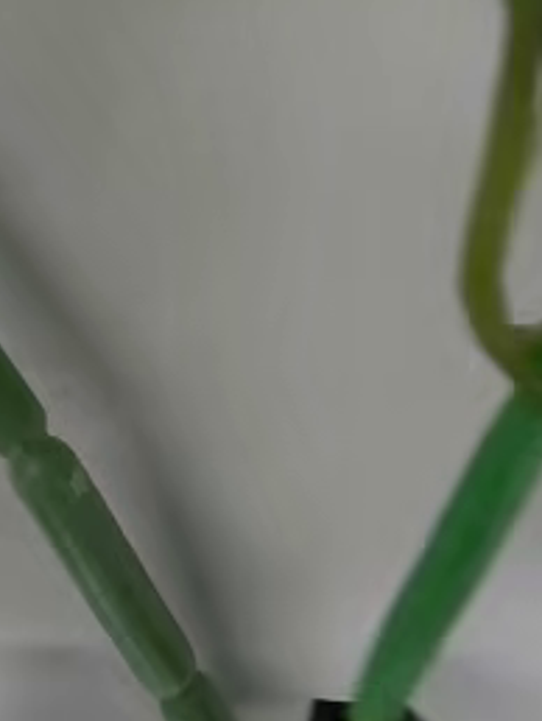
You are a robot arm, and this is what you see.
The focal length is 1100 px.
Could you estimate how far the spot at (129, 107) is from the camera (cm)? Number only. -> 8.8
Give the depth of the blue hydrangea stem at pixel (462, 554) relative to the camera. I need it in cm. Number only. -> 11.1
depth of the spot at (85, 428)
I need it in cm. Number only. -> 10.3
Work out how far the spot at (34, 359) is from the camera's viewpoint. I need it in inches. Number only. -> 3.9
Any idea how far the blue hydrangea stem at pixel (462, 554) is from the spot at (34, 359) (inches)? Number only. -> 1.7
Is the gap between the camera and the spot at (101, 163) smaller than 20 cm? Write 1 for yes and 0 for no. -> 1
